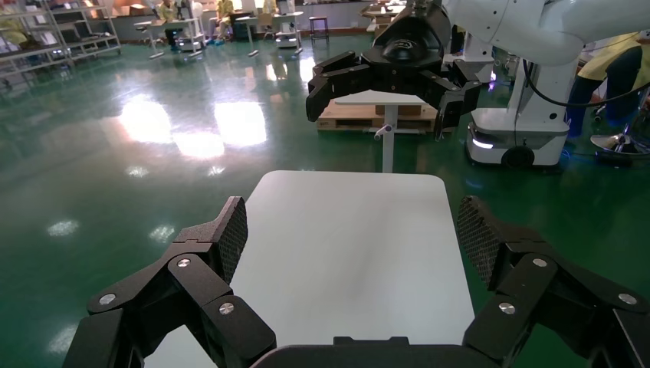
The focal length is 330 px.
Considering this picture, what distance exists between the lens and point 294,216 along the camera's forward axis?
757mm

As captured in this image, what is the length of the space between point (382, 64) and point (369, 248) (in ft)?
1.387

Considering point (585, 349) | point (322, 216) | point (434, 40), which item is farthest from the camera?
point (322, 216)

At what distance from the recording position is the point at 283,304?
0.575m

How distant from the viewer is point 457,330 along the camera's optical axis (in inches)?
21.33

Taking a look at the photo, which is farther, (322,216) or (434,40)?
(322,216)

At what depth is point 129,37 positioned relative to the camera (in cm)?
531.9

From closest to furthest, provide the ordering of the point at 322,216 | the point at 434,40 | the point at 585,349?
the point at 585,349 → the point at 434,40 → the point at 322,216

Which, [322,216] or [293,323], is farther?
[322,216]

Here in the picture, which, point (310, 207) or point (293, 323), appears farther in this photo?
point (310, 207)

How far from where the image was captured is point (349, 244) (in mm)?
694

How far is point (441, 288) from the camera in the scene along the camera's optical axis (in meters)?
0.608

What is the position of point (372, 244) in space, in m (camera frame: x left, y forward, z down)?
(-0.098, 0.696, 0.117)

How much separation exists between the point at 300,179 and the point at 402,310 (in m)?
0.433

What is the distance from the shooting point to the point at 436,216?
2.527ft

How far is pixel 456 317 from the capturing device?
56.2 cm

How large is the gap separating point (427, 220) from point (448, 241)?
7.1 centimetres

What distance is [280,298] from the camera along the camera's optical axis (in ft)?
1.916

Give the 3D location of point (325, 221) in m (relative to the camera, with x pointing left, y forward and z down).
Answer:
(0.001, 0.747, 0.074)

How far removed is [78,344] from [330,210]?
70.2 centimetres

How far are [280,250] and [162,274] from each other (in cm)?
57.7

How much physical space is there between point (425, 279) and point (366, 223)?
0.180 m

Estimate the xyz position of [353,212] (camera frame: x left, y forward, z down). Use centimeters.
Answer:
(-6.4, 77.2, 5.7)
